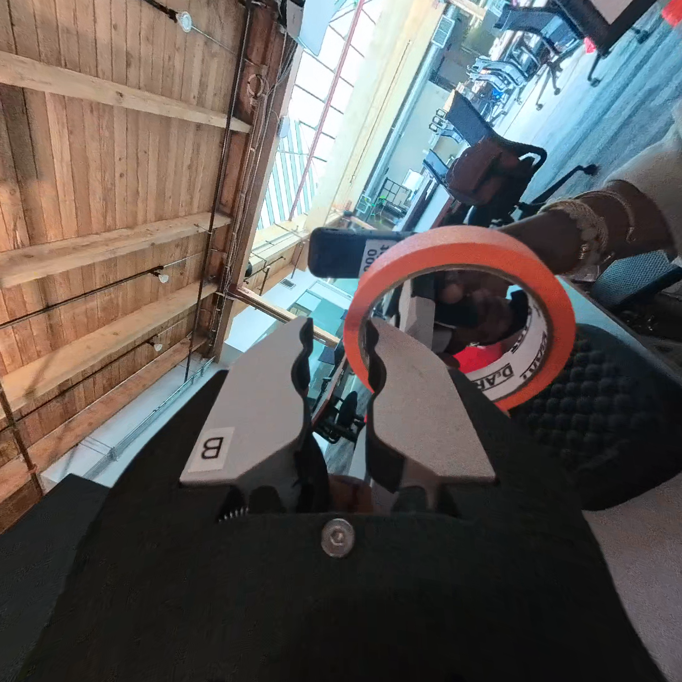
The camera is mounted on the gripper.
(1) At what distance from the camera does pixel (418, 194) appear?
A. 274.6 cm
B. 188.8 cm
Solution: A
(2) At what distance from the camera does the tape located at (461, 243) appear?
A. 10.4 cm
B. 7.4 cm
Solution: A
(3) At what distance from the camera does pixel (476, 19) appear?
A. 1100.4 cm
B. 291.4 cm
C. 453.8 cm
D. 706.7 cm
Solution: C
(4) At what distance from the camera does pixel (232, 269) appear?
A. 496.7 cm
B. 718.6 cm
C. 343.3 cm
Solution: A
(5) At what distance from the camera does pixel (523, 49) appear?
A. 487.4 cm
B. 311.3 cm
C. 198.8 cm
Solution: B
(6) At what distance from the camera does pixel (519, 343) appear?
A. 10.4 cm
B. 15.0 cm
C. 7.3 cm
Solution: B
